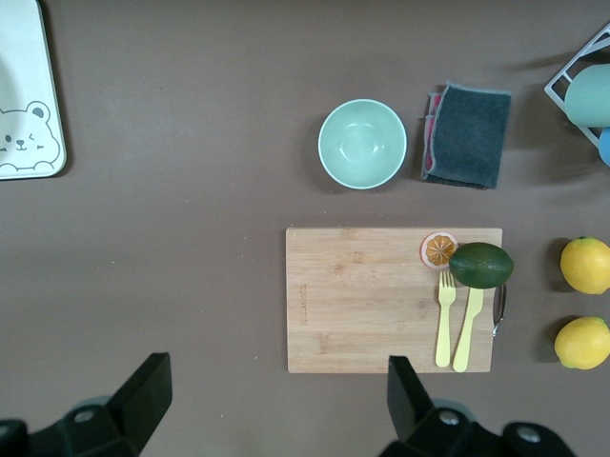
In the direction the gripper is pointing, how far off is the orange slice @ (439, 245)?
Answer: 39.3 cm.
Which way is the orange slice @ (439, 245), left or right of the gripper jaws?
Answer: Right.
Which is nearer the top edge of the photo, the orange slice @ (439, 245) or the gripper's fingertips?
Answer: The orange slice @ (439, 245).
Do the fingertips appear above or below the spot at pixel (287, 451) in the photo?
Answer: Above.
